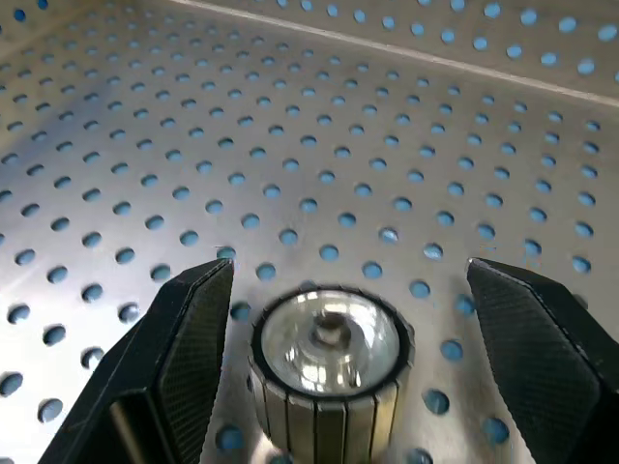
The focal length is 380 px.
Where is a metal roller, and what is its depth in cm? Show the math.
Location: (332, 357)
Edges: (250, 375), (408, 375)
Size in pixels = 408 - 250 = 158 px
Actual size ≈ 3.3 cm
Distance = focal length · actual size / size in pixels = 380 · 3.3 / 158 = 7.9 cm
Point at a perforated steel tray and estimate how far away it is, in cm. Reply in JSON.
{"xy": [366, 144], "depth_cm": 15.9}
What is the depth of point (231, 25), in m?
0.219
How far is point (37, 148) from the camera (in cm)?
16.3
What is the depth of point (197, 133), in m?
0.169
